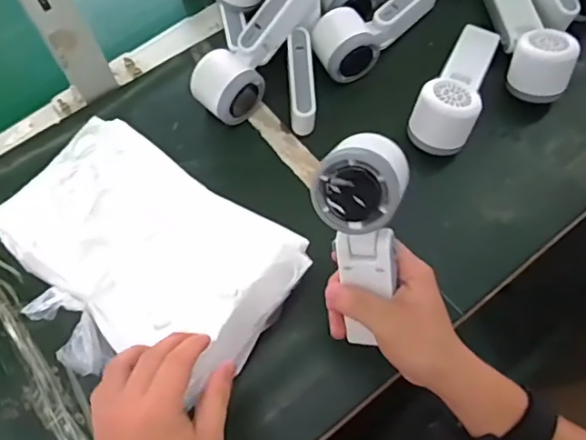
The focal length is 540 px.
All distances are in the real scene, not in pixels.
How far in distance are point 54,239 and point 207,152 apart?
0.583 ft

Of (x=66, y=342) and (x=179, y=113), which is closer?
(x=66, y=342)

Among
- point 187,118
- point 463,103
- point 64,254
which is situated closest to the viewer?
point 64,254

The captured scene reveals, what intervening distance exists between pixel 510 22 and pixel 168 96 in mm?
375

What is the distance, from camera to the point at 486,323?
1.181 meters

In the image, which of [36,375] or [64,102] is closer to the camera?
[36,375]

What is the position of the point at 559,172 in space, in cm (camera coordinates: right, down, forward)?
(26.2, -4.6, 53.7)

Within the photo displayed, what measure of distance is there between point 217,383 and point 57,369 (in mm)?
189

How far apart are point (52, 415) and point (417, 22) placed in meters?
0.540

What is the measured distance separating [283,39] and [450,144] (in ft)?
0.644

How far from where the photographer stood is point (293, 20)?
1.801 ft

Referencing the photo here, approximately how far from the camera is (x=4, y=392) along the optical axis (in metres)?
0.467

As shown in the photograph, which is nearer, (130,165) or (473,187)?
(130,165)

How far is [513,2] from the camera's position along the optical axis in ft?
1.999

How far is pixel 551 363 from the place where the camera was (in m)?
1.030

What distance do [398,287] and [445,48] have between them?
32.4 centimetres

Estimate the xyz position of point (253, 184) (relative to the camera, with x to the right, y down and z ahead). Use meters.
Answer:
(-0.040, -0.035, 0.545)

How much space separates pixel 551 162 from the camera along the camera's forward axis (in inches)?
21.47

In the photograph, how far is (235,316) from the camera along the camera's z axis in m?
0.439

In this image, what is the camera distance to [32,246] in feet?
1.484

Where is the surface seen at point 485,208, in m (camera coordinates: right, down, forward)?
(0.193, -0.011, 0.543)

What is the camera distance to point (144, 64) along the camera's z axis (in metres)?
0.602

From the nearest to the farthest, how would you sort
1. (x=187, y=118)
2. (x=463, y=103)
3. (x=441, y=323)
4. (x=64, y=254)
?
(x=441, y=323) < (x=64, y=254) < (x=463, y=103) < (x=187, y=118)
